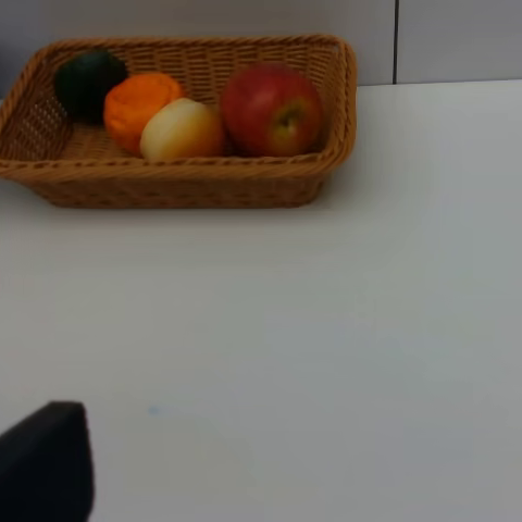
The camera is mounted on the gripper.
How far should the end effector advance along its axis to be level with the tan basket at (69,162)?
About 39.6 cm, forward only.
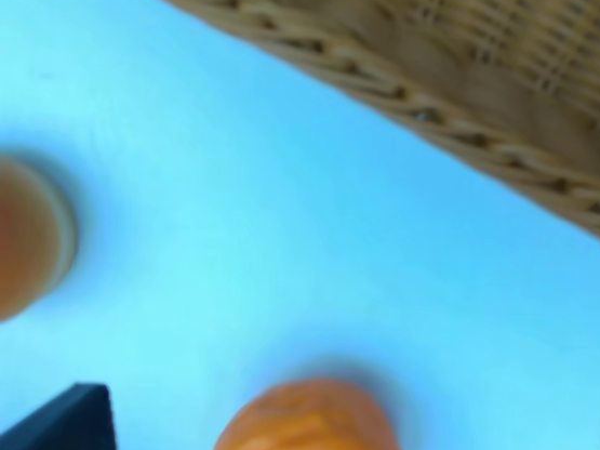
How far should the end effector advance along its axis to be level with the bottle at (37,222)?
About 11.7 cm, forward only.
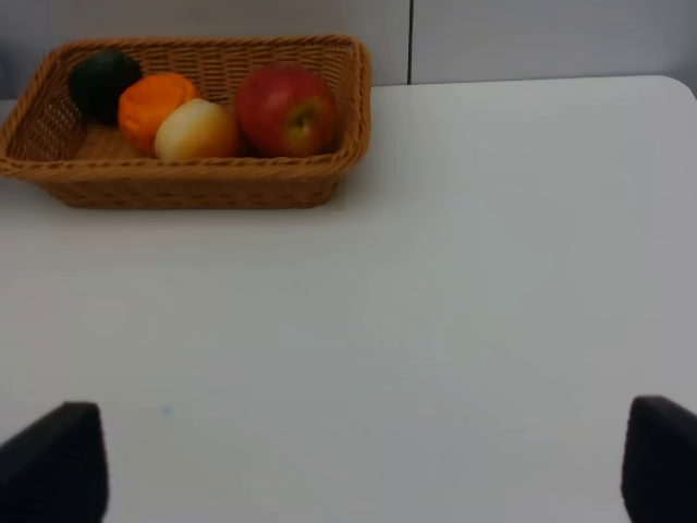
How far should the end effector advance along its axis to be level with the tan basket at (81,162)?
About 39.6 cm, forward only.
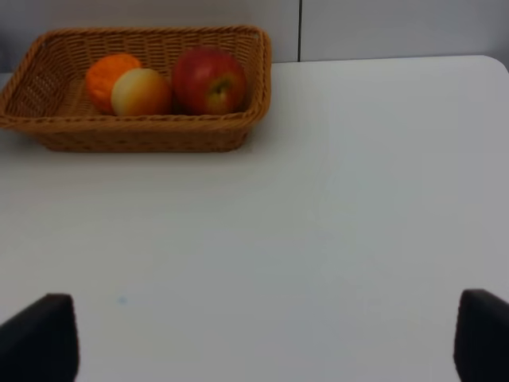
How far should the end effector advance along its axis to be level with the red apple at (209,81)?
About 43.4 cm, forward only.
